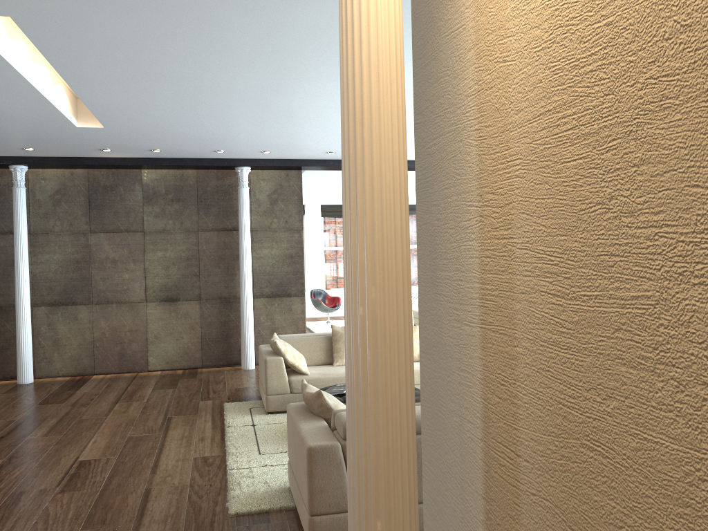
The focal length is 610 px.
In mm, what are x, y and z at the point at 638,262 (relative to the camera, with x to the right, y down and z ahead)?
(454, -5, 978)

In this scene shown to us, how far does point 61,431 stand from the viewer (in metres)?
5.78

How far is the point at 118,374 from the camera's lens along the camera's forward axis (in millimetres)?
8670

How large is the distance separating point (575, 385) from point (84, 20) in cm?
356

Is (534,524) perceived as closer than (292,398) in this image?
Yes

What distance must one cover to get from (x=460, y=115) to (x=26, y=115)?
5459 mm

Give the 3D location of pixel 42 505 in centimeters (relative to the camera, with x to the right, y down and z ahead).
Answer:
(-203, 157, 400)

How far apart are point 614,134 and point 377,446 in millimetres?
862

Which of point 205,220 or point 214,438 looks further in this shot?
point 205,220

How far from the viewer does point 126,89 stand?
5046 millimetres

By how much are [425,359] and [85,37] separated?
10.5ft

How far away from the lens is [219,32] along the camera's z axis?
3831 mm

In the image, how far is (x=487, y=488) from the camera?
5.12ft

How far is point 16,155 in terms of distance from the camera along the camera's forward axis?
791 centimetres

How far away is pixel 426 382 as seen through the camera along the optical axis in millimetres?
2003

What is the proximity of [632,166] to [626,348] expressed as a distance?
0.98 ft

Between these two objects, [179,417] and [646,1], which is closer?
[646,1]

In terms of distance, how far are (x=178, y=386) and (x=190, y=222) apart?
2.46 meters

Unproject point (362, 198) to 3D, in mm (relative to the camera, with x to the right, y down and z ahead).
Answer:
(21, -158, 1455)

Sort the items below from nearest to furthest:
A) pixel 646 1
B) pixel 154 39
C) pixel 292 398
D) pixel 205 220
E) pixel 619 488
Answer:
pixel 646 1 < pixel 619 488 < pixel 154 39 < pixel 292 398 < pixel 205 220

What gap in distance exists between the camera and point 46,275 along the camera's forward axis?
334 inches

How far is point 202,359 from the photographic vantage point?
29.3 ft

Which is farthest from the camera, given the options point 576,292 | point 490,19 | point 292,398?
point 292,398
